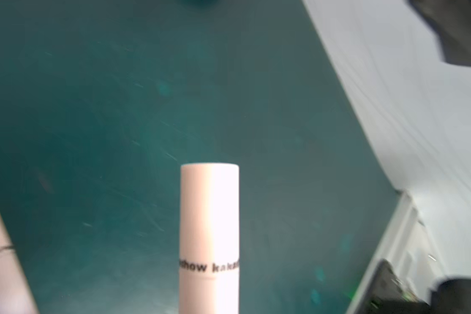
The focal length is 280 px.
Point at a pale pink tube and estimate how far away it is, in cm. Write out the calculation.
Position in the image: (210, 181)
Endpoints: (179, 310), (238, 310)
Size in the image = 238 - 179 = 59 px
Physical size ≈ 1.8 cm
Distance = focal length · physical size / size in the image = 280 · 1.8 / 59 = 8.5 cm
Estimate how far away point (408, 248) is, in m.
0.519
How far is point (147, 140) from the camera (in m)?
0.258
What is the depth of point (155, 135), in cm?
26.5
